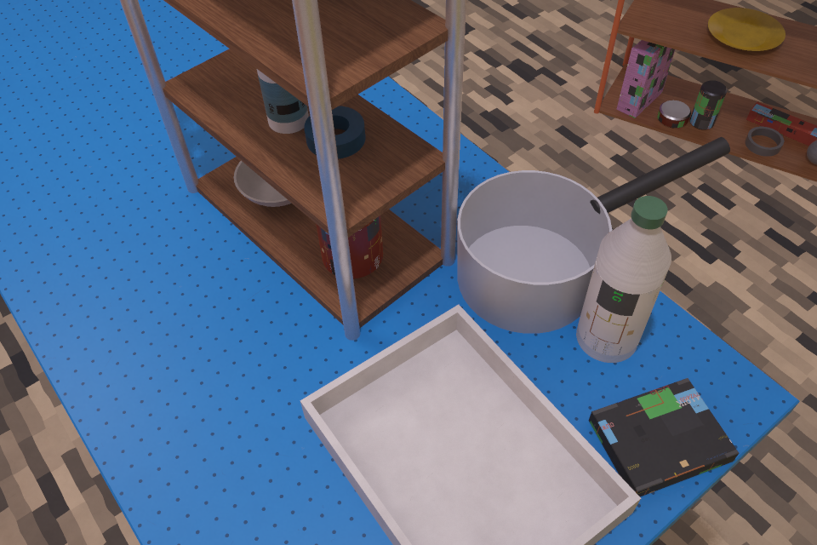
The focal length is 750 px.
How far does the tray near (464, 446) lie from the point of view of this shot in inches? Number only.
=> 30.1
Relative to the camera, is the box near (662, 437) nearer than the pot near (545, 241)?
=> Yep.
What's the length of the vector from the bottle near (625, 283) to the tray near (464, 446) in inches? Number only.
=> 9.1
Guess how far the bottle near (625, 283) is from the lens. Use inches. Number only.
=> 28.3
